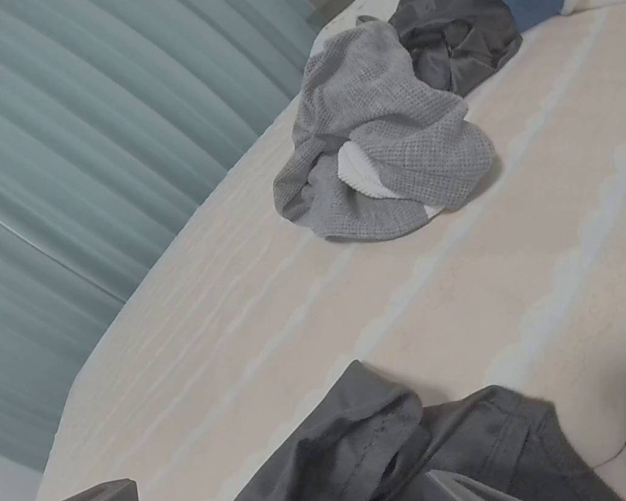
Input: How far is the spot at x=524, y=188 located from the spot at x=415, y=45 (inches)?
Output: Around 8.2 in
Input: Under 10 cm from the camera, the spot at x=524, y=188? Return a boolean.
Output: False
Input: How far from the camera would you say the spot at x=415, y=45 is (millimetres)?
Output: Around 299 mm
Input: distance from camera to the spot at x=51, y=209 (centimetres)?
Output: Around 112.2 cm
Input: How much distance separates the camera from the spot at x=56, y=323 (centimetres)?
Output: Around 123.8 cm
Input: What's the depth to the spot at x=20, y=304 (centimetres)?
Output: Around 114.3 cm
